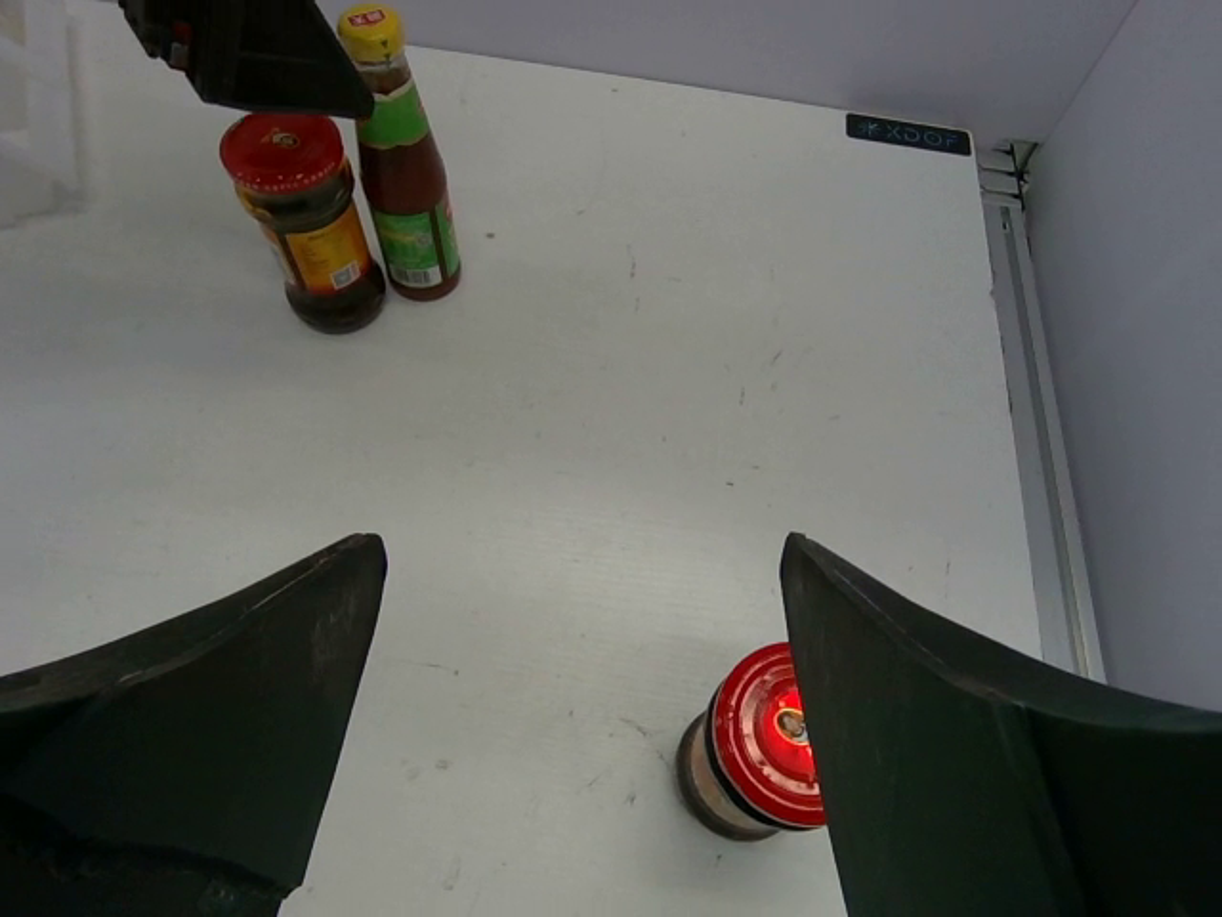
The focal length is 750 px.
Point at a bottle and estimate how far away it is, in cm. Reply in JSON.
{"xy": [401, 161], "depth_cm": 43.6}
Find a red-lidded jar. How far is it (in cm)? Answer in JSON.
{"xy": [287, 163], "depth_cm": 40.6}
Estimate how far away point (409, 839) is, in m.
0.372
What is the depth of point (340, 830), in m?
0.372
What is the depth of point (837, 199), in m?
0.609
